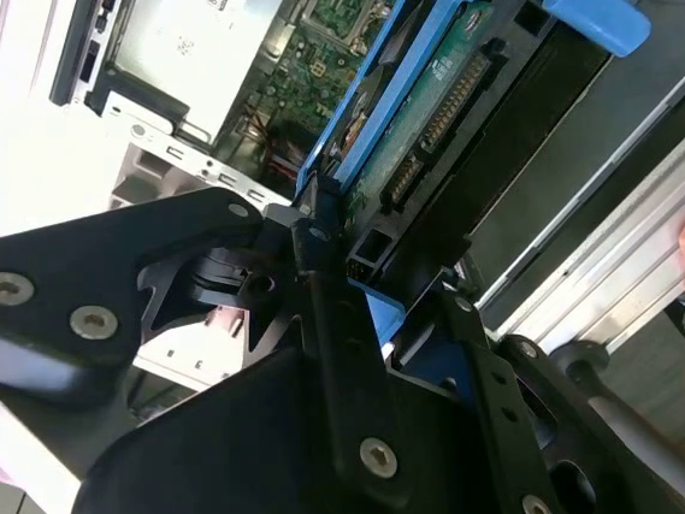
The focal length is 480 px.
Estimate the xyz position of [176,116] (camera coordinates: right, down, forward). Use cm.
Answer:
(-10.9, -9.2, 30.7)

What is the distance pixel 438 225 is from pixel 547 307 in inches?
20.93

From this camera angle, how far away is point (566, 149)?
387mm

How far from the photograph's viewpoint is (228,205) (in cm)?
11.4

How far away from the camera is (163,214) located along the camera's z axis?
9.9 centimetres

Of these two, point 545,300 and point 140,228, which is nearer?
point 140,228

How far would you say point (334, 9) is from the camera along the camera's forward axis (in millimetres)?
404

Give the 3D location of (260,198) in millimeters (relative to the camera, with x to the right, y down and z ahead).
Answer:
(-57, -41, 329)

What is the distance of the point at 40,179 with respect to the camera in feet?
1.667

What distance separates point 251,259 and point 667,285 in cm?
62.5

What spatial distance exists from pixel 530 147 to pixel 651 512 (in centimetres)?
7.7

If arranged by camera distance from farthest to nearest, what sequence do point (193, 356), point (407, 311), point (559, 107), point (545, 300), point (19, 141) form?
1. point (193, 356)
2. point (545, 300)
3. point (19, 141)
4. point (407, 311)
5. point (559, 107)

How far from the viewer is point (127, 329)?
0.238 ft

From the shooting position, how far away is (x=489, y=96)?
0.110m

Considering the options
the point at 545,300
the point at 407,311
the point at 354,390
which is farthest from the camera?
the point at 545,300

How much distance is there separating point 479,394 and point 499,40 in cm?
7.7

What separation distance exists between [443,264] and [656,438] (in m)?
0.542

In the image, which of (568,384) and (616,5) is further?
(568,384)

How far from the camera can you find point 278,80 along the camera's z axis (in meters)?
0.436

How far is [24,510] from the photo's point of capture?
1130 mm

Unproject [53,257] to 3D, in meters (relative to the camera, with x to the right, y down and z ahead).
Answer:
(-0.048, 0.000, 0.077)
